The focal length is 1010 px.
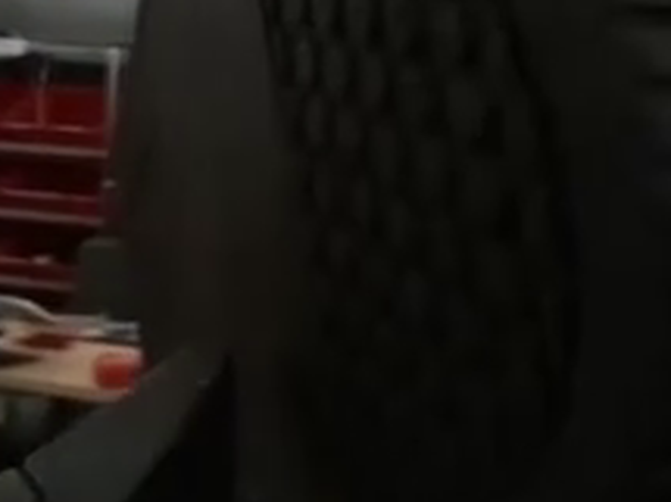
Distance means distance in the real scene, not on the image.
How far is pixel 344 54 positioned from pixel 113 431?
0.131 ft

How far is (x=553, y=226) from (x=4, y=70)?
18.737 feet

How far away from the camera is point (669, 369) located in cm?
7.3

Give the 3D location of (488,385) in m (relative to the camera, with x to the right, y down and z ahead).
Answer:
(0.013, 0.011, 0.084)

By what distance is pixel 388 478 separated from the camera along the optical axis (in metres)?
0.095

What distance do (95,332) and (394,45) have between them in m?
2.782

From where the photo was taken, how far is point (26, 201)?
539.7cm

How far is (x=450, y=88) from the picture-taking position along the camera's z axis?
85 mm

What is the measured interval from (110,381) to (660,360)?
2.251m

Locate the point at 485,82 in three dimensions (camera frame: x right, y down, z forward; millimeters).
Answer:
(12, -14, 82)

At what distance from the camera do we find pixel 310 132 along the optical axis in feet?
0.325

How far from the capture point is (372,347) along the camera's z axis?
9.5 centimetres

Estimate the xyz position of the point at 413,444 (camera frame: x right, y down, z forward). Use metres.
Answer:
(0.007, 0.017, 0.092)

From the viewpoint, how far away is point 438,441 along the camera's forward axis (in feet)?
0.293

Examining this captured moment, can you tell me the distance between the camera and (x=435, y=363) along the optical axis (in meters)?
0.089

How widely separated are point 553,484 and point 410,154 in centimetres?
3.0

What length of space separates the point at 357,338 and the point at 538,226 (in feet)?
0.080

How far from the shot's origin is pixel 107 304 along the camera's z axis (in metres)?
3.169
